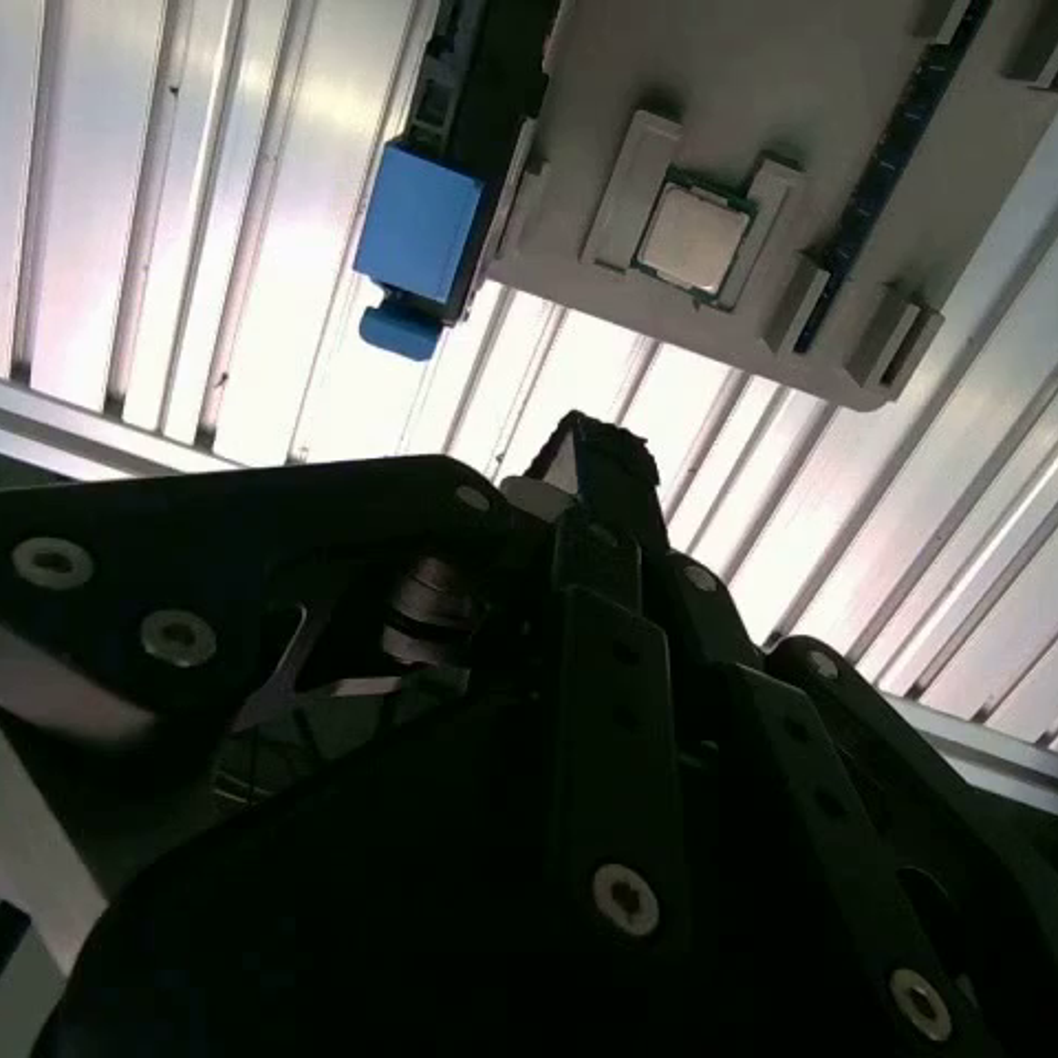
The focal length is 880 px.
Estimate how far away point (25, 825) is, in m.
0.068
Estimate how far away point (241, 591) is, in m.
0.081
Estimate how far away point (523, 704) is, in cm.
9.0
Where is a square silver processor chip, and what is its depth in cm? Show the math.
Position in the image: (691, 241)
Opposite edges: (672, 283), (711, 194)
Size in the image = √((711 − 672)² + (283 − 194)²) = 97 px
True size ≈ 3.3 cm
Depth = focal length × true size ÷ size in the image = 880 × 3.3 ÷ 97 = 29.9 cm
